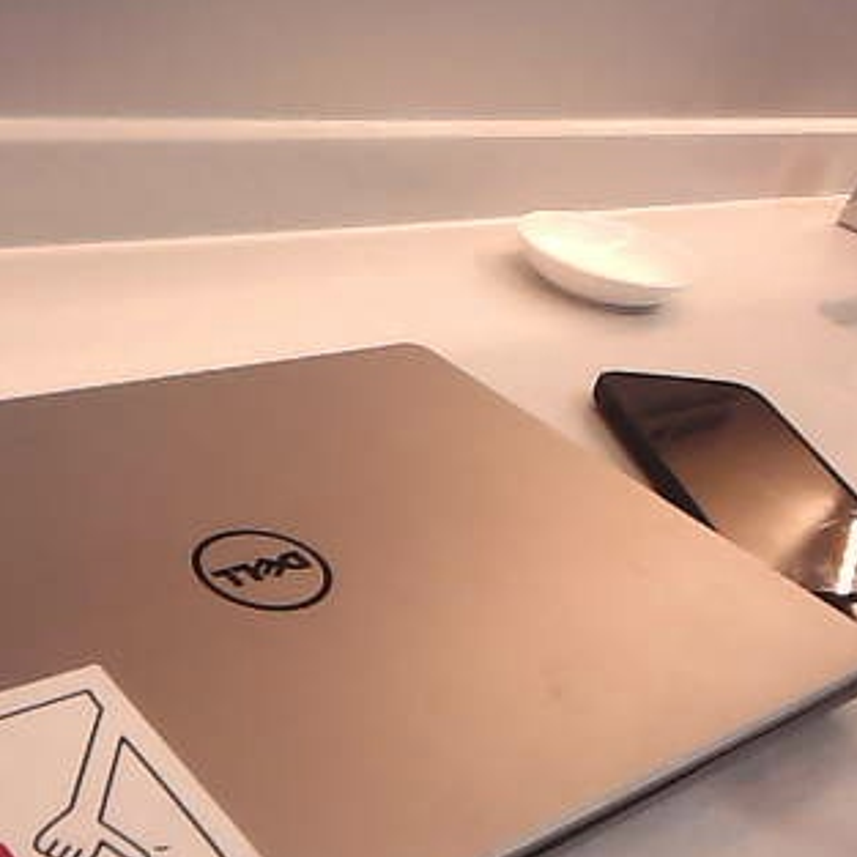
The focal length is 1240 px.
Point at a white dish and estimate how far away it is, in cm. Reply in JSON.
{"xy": [606, 261], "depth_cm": 70.0}
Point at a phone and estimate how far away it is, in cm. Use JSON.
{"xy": [715, 447], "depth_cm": 51.0}
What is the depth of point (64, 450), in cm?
38.7
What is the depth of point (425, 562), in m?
0.373
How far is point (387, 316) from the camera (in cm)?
58.9
